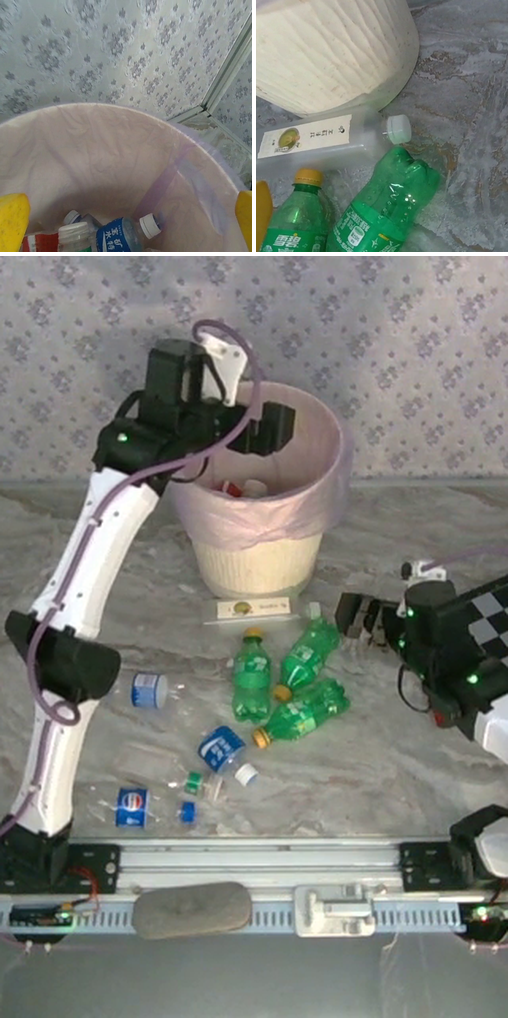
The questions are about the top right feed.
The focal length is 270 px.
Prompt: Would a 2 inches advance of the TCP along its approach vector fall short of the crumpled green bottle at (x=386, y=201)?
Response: Yes

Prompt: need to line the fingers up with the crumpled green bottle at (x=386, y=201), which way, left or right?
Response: Left

